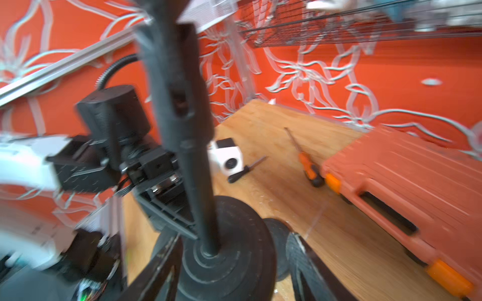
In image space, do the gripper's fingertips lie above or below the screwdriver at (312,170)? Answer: The gripper's fingertips appear below the screwdriver at (312,170) in the image.
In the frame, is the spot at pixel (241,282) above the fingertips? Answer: No.
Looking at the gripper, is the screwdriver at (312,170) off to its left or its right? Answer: That's right.
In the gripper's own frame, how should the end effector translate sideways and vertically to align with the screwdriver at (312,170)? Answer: Move 18.5 centimeters right and 14.8 centimeters down.
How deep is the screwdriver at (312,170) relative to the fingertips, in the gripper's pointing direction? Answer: 28.7 centimeters forward.
